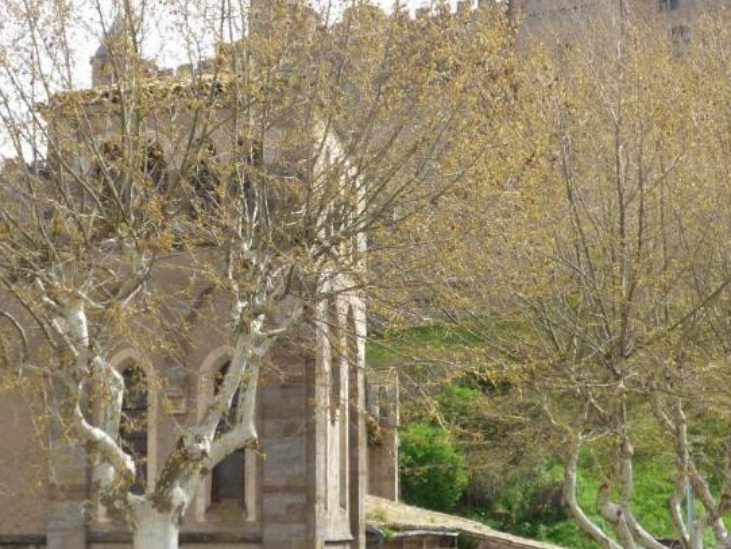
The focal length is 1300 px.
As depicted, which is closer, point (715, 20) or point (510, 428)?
point (715, 20)

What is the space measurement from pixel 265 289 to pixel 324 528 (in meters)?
6.42

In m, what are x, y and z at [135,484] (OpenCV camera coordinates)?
(-2.82, 2.58, 15.74)

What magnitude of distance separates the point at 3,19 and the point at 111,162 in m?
2.19

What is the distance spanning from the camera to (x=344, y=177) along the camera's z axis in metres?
16.5

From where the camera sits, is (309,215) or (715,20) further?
(715,20)

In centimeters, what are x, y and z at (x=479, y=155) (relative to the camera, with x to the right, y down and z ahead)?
(147, -154, 1714)

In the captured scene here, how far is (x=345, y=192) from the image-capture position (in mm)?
16134

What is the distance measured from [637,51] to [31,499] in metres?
12.3

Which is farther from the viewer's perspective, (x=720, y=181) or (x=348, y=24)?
(x=720, y=181)

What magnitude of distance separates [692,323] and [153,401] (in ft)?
27.4

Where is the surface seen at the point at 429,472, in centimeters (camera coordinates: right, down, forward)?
(235, 733, 4808)

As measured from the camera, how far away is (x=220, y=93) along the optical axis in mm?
16305

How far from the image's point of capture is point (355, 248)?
17.0 meters

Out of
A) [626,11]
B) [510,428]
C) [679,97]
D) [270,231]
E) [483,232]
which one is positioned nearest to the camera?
[270,231]

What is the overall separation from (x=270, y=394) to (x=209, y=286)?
95.5 inches

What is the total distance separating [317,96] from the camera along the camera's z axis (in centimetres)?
1607

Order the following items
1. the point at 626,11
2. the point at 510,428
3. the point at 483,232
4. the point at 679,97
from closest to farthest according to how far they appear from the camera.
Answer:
1. the point at 483,232
2. the point at 679,97
3. the point at 626,11
4. the point at 510,428

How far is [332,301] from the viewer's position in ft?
62.9

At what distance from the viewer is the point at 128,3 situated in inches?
622

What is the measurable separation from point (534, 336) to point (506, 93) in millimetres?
3937

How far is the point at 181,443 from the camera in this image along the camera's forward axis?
14844 mm

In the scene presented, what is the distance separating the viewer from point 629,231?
63.5 feet
